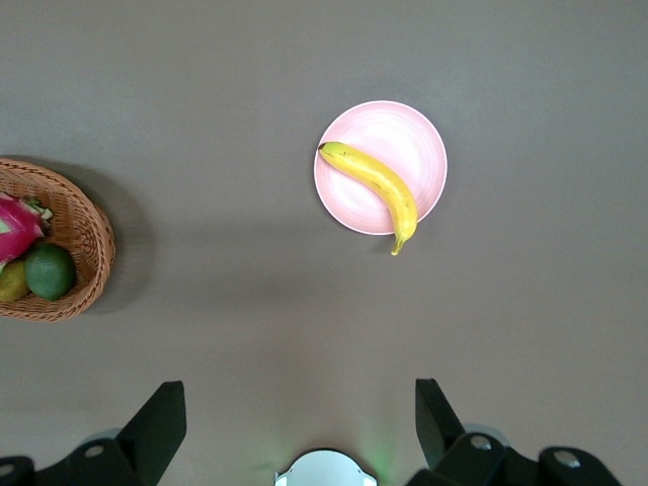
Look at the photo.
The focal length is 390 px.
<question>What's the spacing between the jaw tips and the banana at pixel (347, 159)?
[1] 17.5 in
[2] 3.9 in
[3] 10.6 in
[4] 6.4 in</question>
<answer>1</answer>
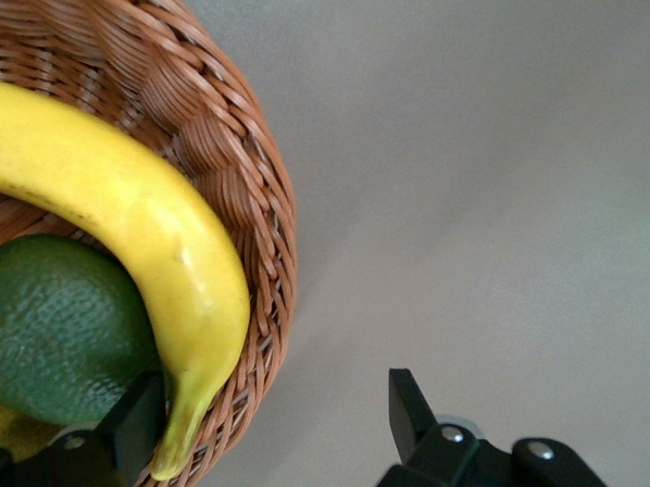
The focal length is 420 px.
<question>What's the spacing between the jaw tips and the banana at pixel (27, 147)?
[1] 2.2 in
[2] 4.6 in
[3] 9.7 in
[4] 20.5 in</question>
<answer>2</answer>
